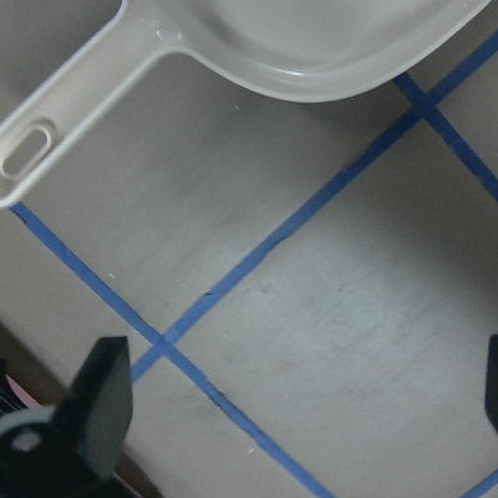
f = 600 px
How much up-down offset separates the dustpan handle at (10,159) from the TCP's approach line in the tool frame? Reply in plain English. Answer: I'd say 2.5 cm up.
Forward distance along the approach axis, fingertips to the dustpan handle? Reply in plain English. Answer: The dustpan handle is 15.5 cm ahead.
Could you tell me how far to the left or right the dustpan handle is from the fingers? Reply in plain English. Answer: Should be 14.8 cm left.
